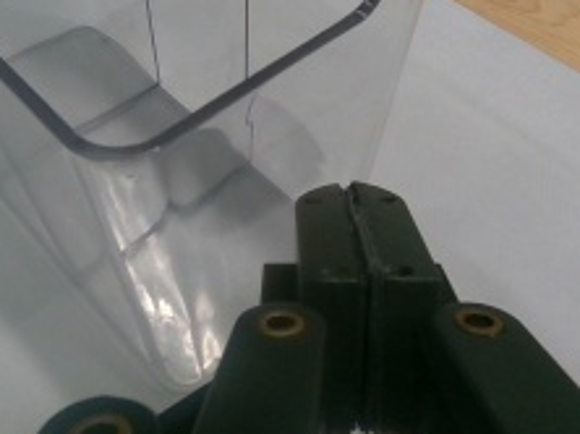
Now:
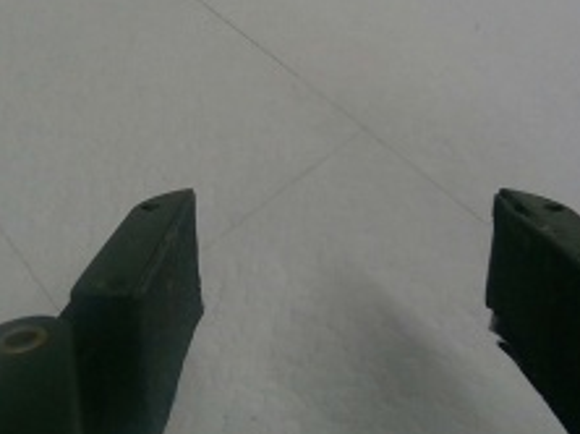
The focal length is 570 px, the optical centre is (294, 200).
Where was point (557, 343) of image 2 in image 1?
on the gripper
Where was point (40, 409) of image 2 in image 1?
on the gripper
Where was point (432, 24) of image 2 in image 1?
out of view
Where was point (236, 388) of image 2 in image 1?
out of view
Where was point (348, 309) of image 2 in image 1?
out of view
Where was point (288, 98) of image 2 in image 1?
out of view
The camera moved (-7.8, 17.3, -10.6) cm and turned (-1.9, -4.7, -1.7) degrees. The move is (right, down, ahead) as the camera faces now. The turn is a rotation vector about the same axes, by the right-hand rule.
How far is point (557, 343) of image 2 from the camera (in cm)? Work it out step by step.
Same point in image 1: it moves with the camera, so can't triangulate
Estimated depth ≈ 8.0 cm
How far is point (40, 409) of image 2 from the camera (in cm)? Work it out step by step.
Same point in image 1: it moves with the camera, so can't triangulate
Estimated depth ≈ 5.6 cm
